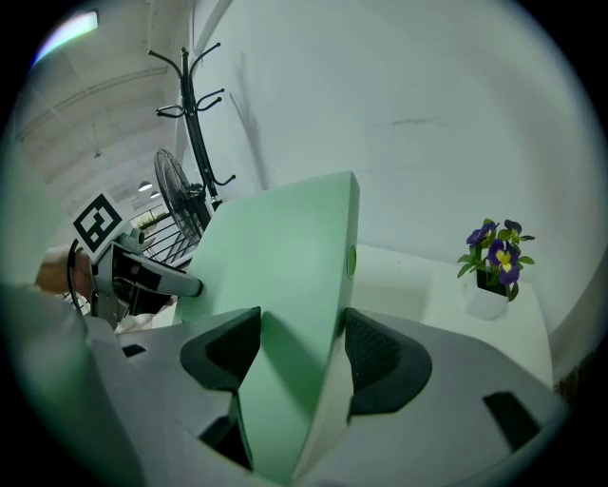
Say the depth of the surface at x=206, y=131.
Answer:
The z-distance from the camera to the surface at x=206, y=131 is 842 millimetres.
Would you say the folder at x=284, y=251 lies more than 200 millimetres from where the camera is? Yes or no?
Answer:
no
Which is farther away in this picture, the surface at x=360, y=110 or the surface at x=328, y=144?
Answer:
Of the surface at x=360, y=110 and the surface at x=328, y=144, the camera is farther from the surface at x=328, y=144.
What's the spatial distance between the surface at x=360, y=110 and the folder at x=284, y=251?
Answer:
In the real scene, the surface at x=360, y=110 and the folder at x=284, y=251 are separated by 367 millimetres, point to point.
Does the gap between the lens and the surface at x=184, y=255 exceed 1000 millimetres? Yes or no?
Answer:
yes
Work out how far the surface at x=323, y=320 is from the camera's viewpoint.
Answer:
The scene depth at the surface at x=323, y=320 is 82 millimetres.
